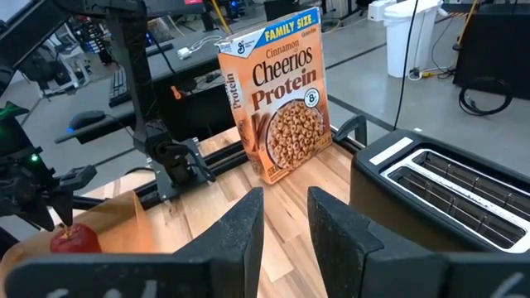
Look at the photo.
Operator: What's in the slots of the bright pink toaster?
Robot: The toaster is black and silver, not pink, and no bread is visible in its slots.
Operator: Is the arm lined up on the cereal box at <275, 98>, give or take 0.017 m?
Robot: no
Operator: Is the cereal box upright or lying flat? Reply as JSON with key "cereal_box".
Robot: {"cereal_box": "upright"}
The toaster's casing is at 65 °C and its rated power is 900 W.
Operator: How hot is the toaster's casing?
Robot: 65 °C
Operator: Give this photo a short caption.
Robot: Robot workspace with cereal and toaster
